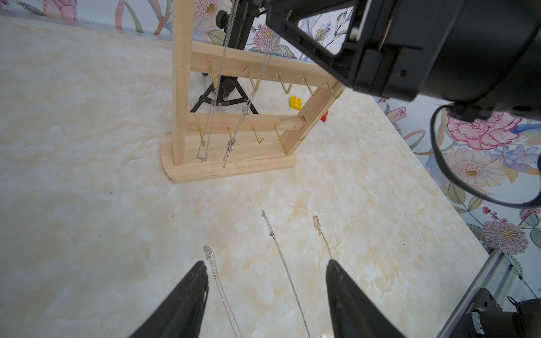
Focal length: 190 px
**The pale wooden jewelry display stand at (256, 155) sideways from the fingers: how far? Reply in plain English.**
To line the gripper up with the pale wooden jewelry display stand at (256, 155), it needs to move 0.021 m left.

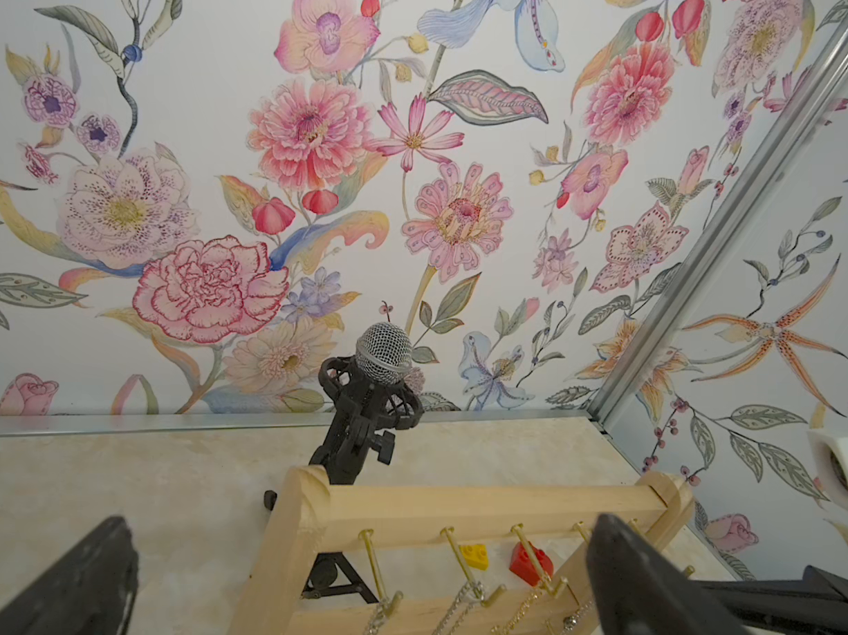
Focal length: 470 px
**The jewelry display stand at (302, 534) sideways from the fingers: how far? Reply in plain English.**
To line the gripper up with the jewelry display stand at (302, 534), it needs to move 0.023 m left.

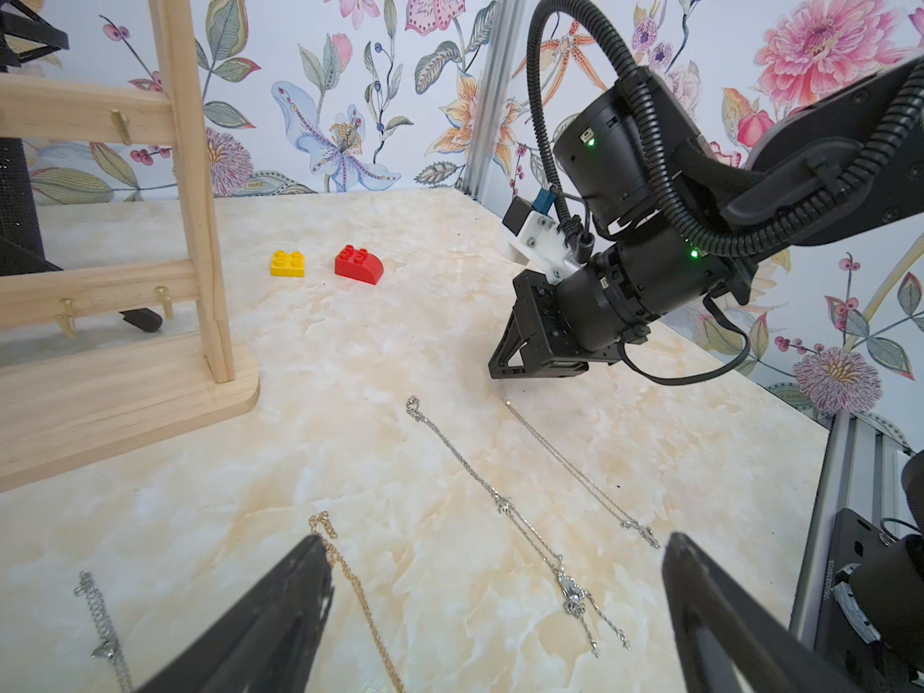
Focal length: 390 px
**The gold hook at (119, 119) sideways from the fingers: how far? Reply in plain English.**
To line the gripper up with the gold hook at (119, 119), it needs to move 0.181 m left.

